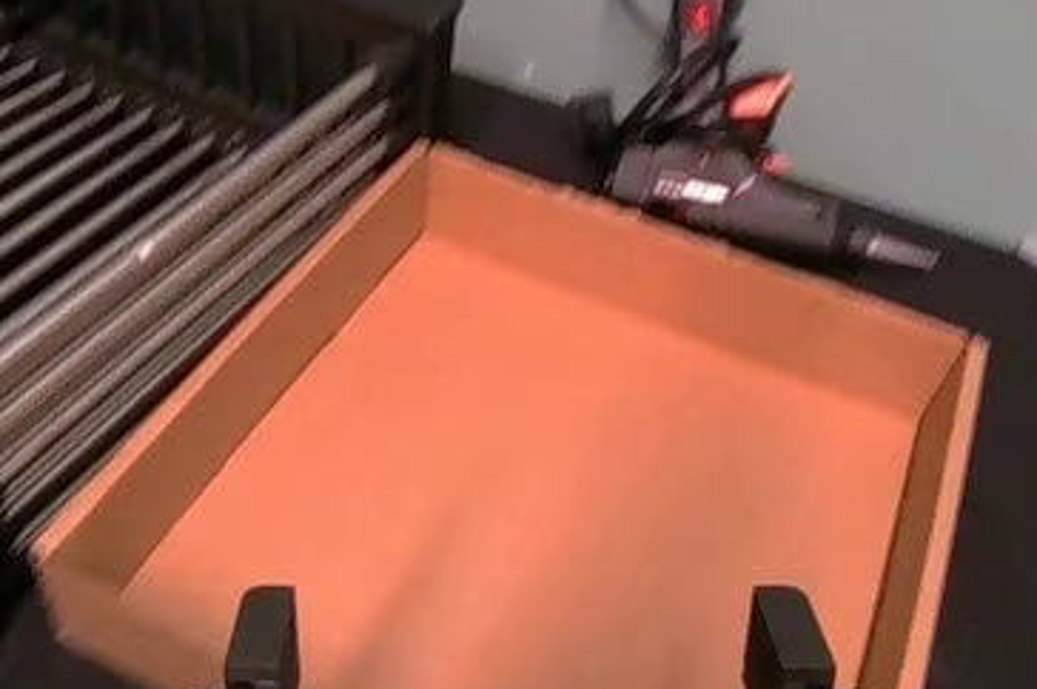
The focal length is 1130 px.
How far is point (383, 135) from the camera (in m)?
0.393
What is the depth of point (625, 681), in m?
0.295
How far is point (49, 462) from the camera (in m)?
0.293
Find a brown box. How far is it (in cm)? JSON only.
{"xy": [525, 425], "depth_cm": 36.0}
